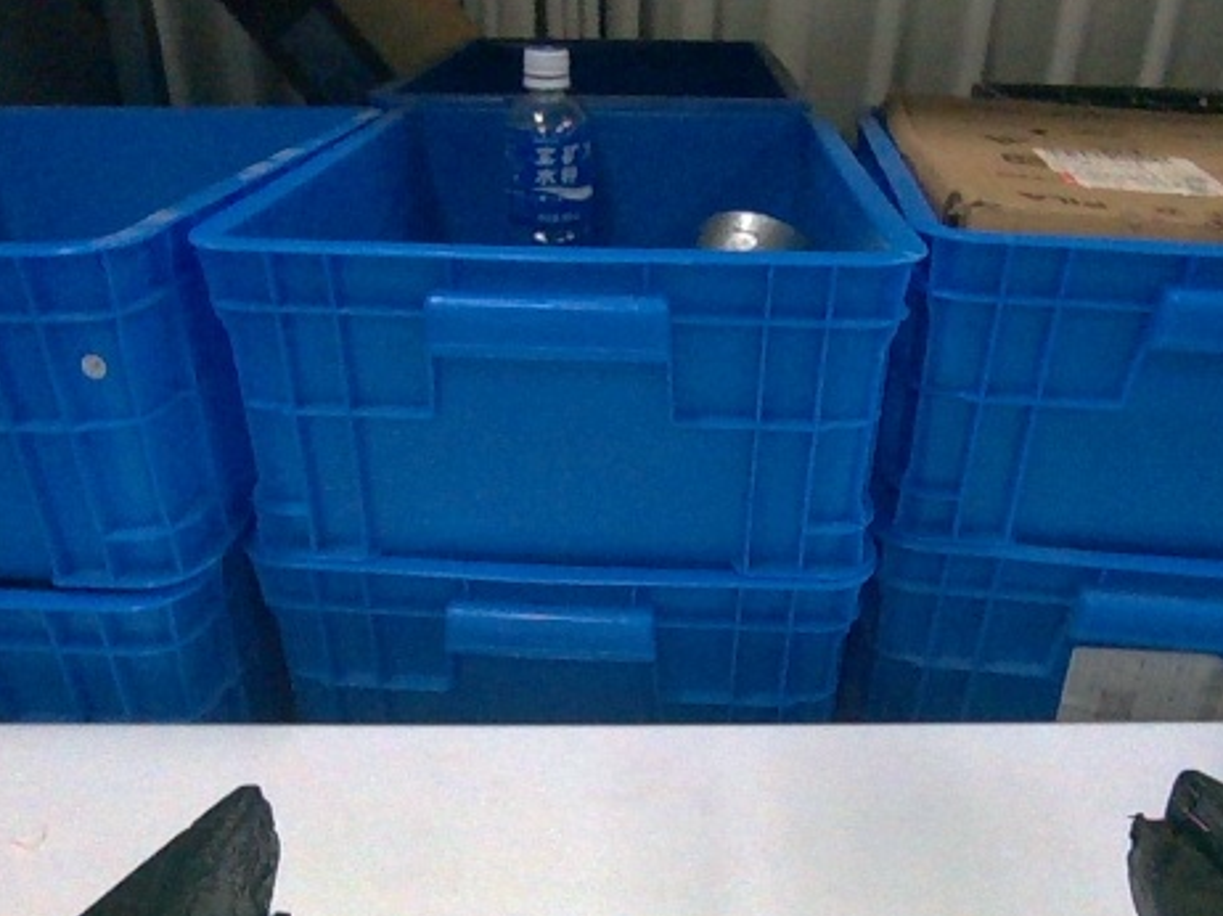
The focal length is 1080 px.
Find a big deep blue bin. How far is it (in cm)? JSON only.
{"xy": [641, 398], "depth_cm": 47.4}
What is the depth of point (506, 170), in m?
0.74
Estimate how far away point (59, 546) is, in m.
0.48
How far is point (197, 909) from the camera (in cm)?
8.3
